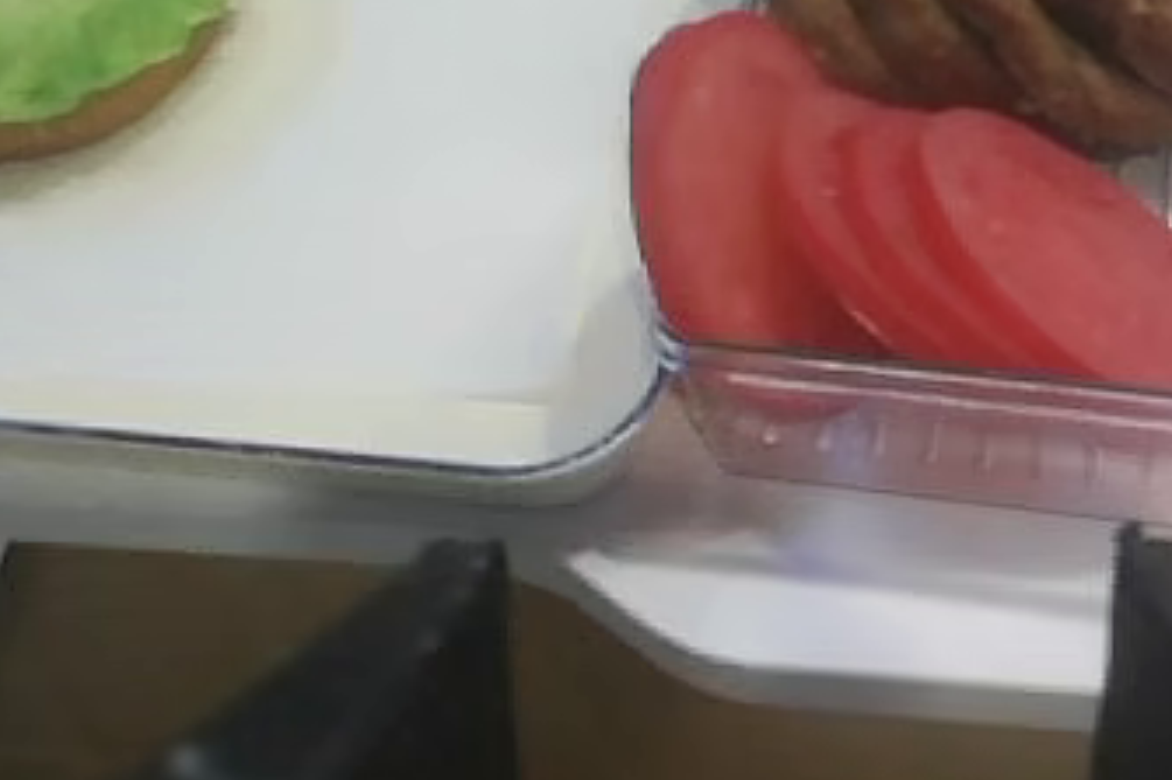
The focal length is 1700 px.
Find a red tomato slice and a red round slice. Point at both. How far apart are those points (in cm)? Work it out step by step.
Red tomato slice: pixel (711, 96), depth: about 32.3 cm
Red round slice: pixel (1037, 236), depth: about 33.1 cm
Gap in the image plane: about 6.8 cm
Depth gap = 33.1 - 32.3 = 0.8 cm
Distance = sqrt(gap in the image plane^2 + depth gap^2) = sqrt(6.8^2 + 0.8^2) = 6.8 cm
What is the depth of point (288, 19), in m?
0.436
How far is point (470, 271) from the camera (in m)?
0.384
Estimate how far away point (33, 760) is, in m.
1.179
